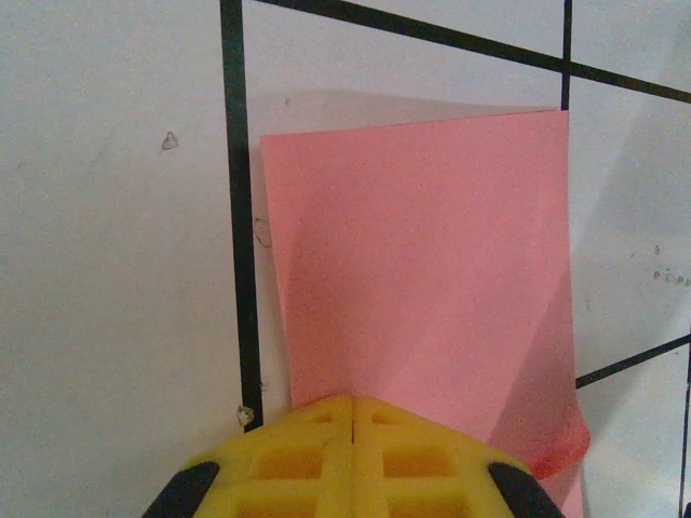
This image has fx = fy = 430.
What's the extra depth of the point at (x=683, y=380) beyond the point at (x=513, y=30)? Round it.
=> Approx. 7 centimetres.
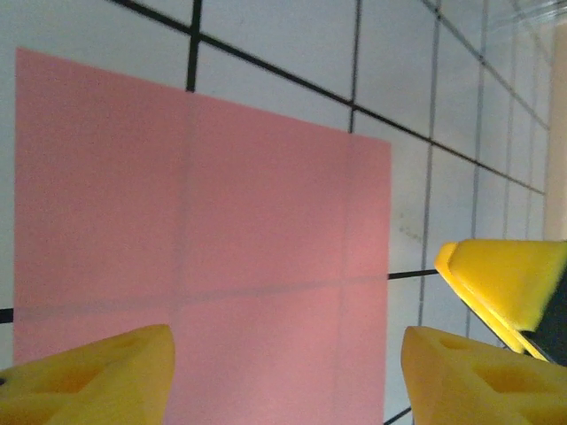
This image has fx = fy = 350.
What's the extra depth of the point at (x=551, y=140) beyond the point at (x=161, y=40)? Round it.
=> Approx. 43 centimetres.
